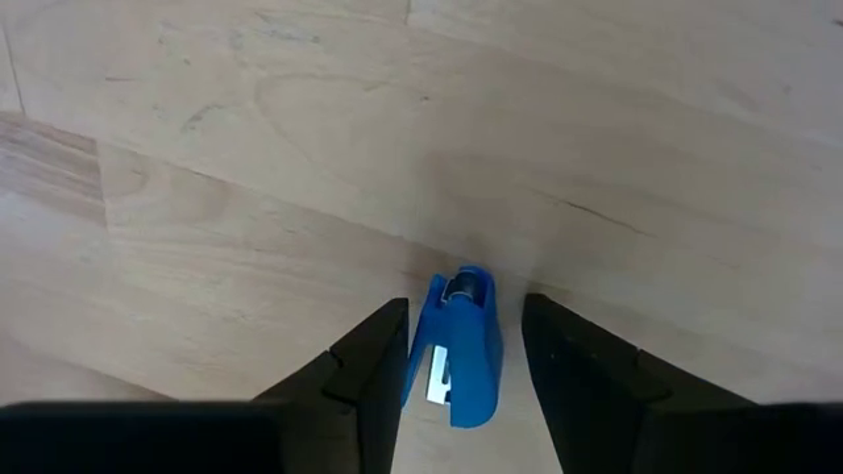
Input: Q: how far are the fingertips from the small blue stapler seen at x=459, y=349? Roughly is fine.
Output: About 16 millimetres
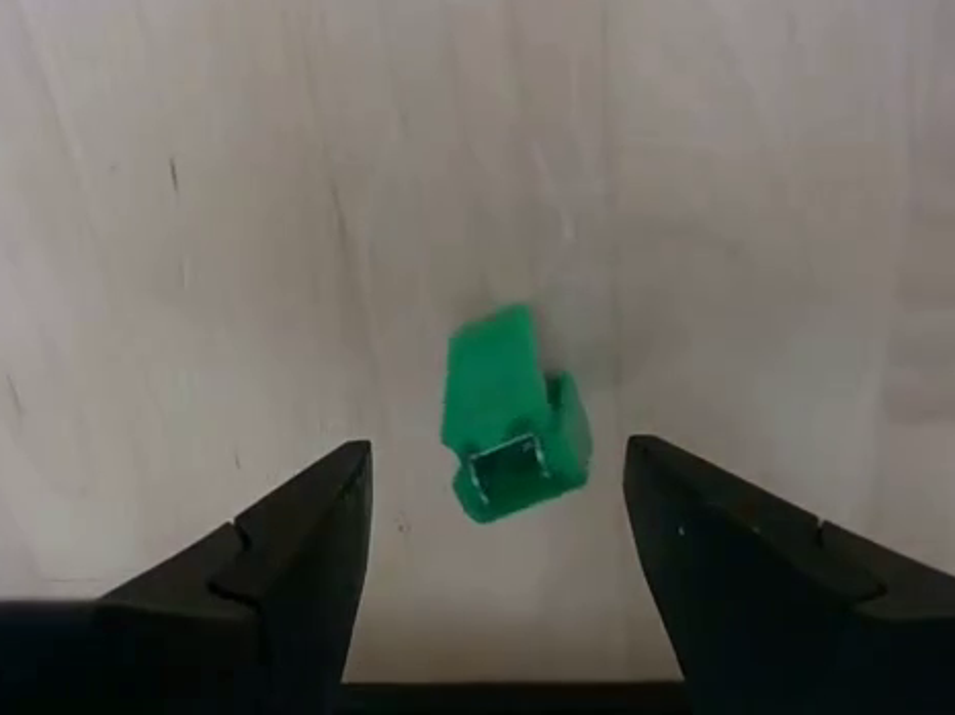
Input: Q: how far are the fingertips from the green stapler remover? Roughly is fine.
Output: About 12 millimetres
